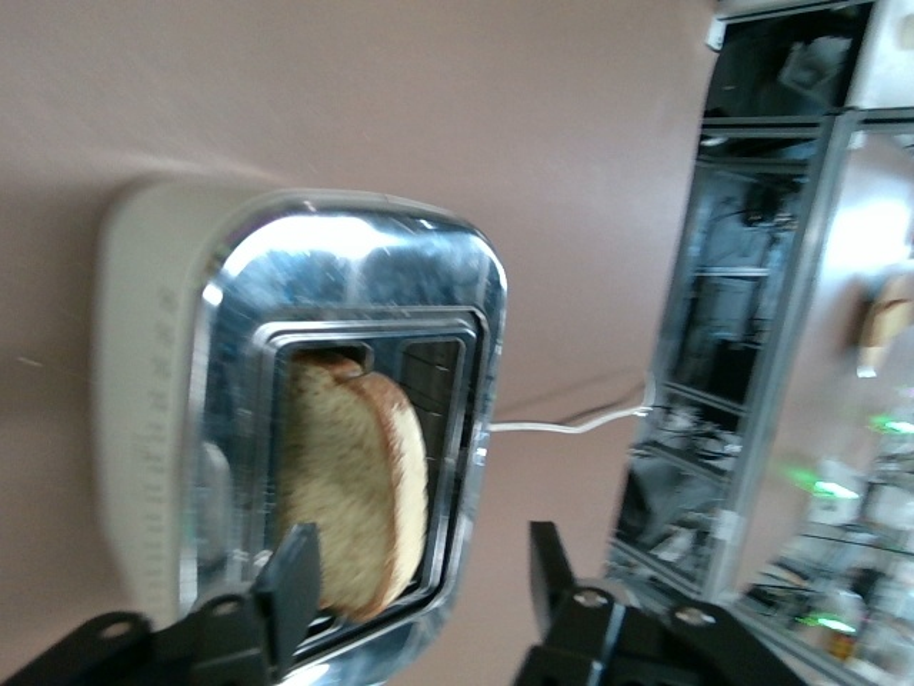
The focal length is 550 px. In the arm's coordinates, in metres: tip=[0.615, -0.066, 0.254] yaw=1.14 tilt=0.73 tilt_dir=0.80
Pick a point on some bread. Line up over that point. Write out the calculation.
Bread: at (353, 450)
Where the gripper would land: (311, 451)
Offset right in the picture ≈ 0.011 m
Offset up in the picture ≈ 0.003 m
Picture right, in the arm's axes = (cos(yaw), sin(yaw)) = (cos(1.14), sin(1.14)) = (0.418, 0.909)
Picture up, in the arm's axes = (-sin(yaw), cos(yaw)) = (-0.909, 0.418)
Move = offset right × picture right + offset up × picture up = 0.011 × (0.418, 0.909) + 0.003 × (-0.909, 0.418) = (0.002, 0.011) m
New position = tip + move = (0.615, -0.066) + (0.002, 0.011) = (0.617, -0.055) m
Distance to move = √(0.002² + 0.011²) = 0.011 m
Already lined up (within 0.02 m)? 0.011 < 0.02, so yes
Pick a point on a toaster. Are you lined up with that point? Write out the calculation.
Toaster: at (226, 279)
Where the gripper would land: (311, 451)
Offset right in the picture ≈ -0.022 m
Offset up in the picture ≈ 0.071 m
Picture right, in the arm's axes = (cos(yaw), sin(yaw)) = (cos(1.14), sin(1.14)) = (0.418, 0.909)
Picture up, in the arm's axes = (-sin(yaw), cos(yaw)) = (-0.909, 0.418)
Move = offset right × picture right + offset up × picture up = -0.022 × (0.418, 0.909) + 0.071 × (-0.909, 0.418) = (-0.074, 0.010) m
New position = tip + move = (0.615, -0.066) + (-0.074, 0.010) = (0.541, -0.056) m
Distance to move = √((-0.074)² + 0.010²) = 0.075 m
Lined up (within 0.02 m)? 0.075 ≥ 0.02, so no
